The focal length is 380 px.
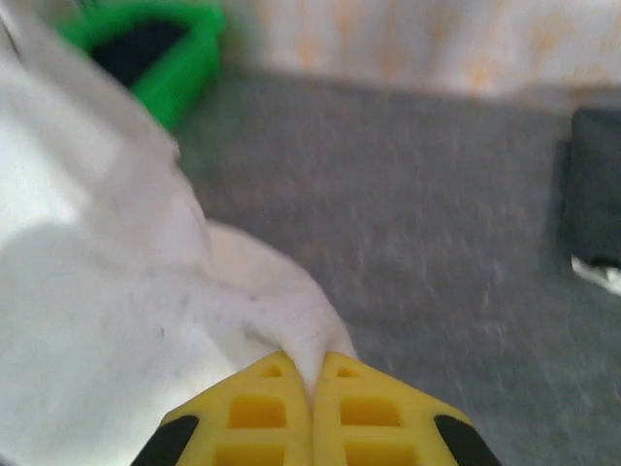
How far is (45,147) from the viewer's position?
0.202 metres

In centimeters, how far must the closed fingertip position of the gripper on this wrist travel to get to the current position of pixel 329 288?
31.5

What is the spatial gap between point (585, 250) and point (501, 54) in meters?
0.329

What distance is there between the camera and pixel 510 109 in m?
0.562

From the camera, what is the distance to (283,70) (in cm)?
67.2

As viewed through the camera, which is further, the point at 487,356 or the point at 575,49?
the point at 575,49

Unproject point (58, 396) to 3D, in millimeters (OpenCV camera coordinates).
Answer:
(-103, 67, 152)

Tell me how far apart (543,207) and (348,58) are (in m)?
0.384

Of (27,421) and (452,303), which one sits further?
(452,303)

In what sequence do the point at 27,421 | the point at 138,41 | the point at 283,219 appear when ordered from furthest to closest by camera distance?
the point at 138,41, the point at 283,219, the point at 27,421

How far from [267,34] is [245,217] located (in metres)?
0.369

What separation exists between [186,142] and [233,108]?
0.099 m

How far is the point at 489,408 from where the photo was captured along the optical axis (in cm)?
32.6

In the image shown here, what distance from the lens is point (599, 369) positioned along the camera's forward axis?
337mm

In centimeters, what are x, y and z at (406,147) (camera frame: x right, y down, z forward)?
(12.8, -11.6, 53.0)

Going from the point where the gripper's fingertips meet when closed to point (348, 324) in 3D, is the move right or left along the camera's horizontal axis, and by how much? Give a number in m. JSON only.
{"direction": "right", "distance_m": 0.034}

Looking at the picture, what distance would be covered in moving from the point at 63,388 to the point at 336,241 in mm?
320

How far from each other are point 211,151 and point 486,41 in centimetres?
42.7

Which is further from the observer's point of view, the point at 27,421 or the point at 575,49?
the point at 575,49

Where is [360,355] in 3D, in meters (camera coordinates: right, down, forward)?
(0.044, 0.120, 0.361)

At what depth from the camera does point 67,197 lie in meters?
0.203

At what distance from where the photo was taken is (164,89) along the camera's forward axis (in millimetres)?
535

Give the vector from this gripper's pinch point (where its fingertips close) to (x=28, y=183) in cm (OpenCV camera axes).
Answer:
(-15.1, -5.9, 10.4)

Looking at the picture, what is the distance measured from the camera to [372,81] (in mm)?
631

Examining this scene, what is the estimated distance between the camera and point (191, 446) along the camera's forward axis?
5.6cm

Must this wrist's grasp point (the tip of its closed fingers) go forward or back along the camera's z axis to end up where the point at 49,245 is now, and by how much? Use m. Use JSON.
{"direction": "forward", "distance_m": 0.100}

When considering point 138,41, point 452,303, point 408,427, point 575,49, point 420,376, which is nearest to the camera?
point 408,427
